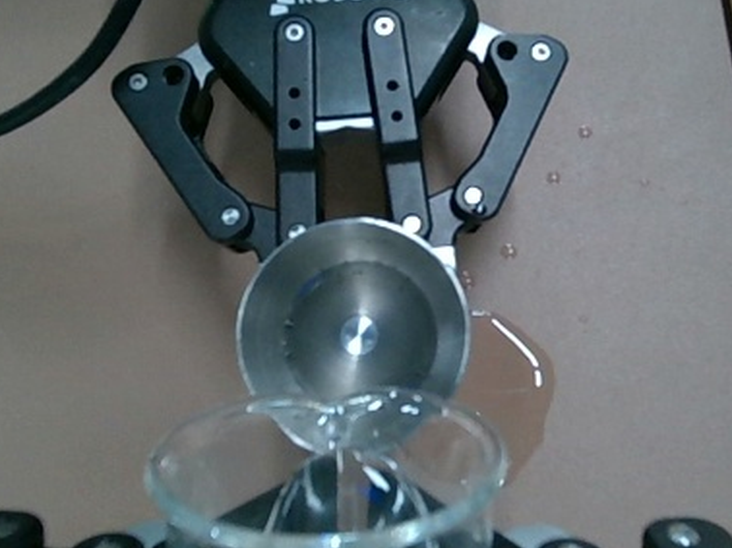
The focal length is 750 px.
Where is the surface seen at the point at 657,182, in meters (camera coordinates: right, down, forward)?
(0.111, -0.035, 0.277)

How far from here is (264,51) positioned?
0.193m

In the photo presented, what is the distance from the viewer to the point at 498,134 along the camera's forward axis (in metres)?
0.195

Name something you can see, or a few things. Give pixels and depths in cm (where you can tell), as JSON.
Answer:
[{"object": "small wet puddle", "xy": [525, 359], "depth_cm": 27.3}, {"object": "small clear glass tumbler", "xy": [326, 521]}]

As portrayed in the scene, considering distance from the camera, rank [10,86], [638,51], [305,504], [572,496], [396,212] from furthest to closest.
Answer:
[10,86] → [638,51] → [572,496] → [396,212] → [305,504]

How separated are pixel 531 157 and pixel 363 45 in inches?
4.54

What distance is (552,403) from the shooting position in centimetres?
26.9

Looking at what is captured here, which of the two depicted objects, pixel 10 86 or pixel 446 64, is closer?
pixel 446 64

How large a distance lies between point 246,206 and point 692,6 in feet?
0.679

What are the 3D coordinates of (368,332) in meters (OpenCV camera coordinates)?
(0.001, 0.013, 0.170)

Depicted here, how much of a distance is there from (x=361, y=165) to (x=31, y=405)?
0.155 metres

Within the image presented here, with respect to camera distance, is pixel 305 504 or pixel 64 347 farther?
pixel 64 347

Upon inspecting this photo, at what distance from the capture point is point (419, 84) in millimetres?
189

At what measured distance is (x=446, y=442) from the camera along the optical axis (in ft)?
0.475

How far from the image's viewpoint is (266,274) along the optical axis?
16.6 cm

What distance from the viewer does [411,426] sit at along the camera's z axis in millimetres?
150

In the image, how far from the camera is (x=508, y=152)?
19.4cm
